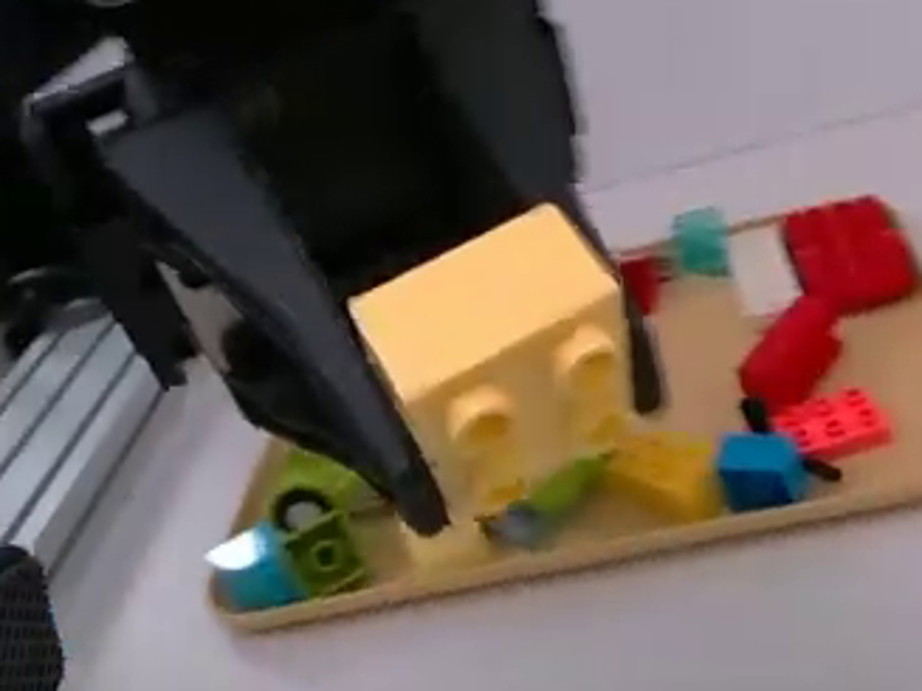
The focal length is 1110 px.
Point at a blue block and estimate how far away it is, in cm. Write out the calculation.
Position in the image: (759, 463)
Edges: (720, 475), (801, 465)
Size in pixels = √((801 − 720)² + (475 − 465)²) = 82 px
Physical size ≈ 3.5 cm
Distance from the camera = focal length × physical size / size in pixels = 1110 × 3.5 / 82 = 47.4 cm
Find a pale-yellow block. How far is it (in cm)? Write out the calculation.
Position in the image: (497, 339)
Edges: (407, 414), (621, 306)
Size in pixels = √((621 − 407)² + (414 − 306)²) = 240 px
Physical size ≈ 3.2 cm
Distance from the camera = focal length × physical size / size in pixels = 1110 × 3.2 / 240 = 14.8 cm
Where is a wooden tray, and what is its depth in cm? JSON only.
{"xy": [909, 359], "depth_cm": 54.7}
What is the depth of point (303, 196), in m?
0.212
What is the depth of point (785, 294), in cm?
61.1
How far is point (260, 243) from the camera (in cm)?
17.3
